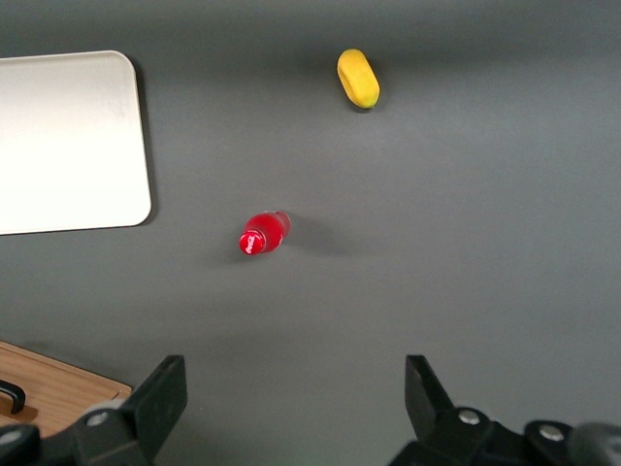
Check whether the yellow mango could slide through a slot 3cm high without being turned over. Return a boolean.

false

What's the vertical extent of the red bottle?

It's 16.1cm tall.

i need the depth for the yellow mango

Roughly 51.1cm.

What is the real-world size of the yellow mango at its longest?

That's around 8.5cm.

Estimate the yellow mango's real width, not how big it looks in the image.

It measures about 4.8cm.

